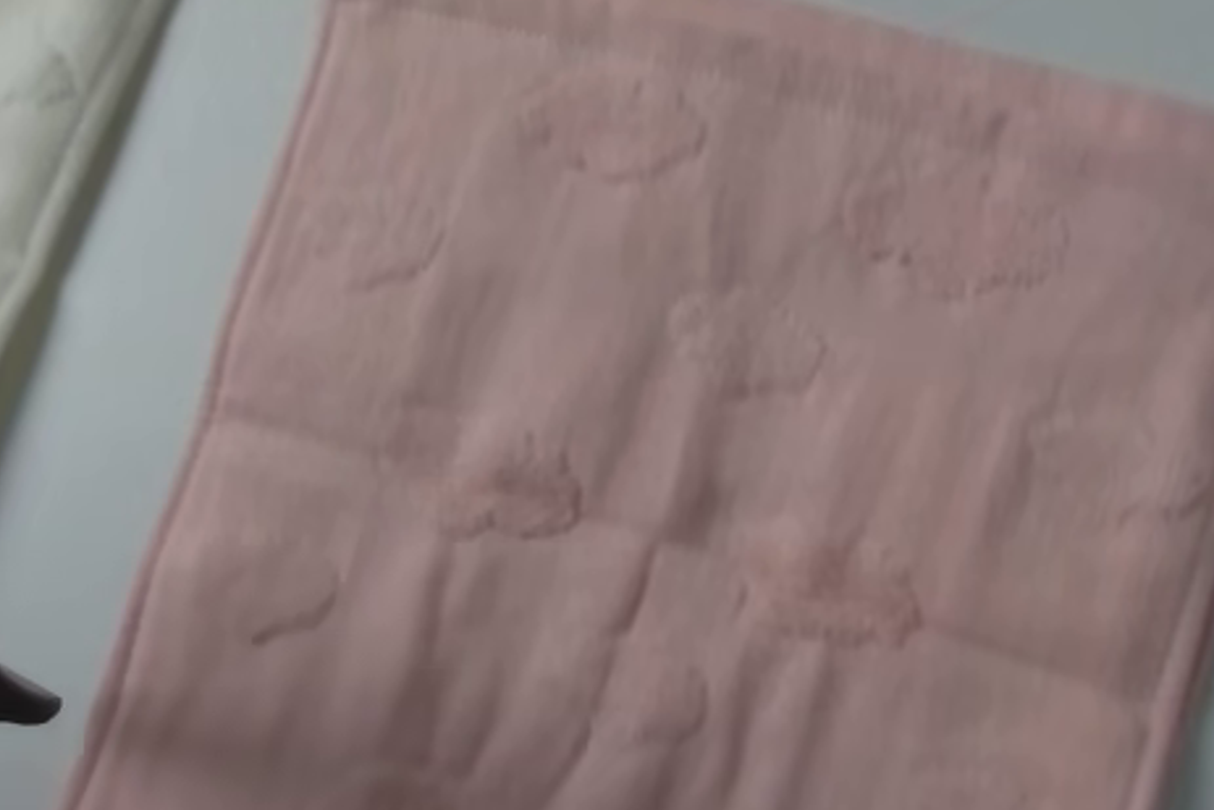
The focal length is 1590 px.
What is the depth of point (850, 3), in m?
0.38
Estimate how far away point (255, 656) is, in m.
0.39
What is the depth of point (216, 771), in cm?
38.7
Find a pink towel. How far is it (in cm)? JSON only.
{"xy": [664, 640], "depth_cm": 37.5}
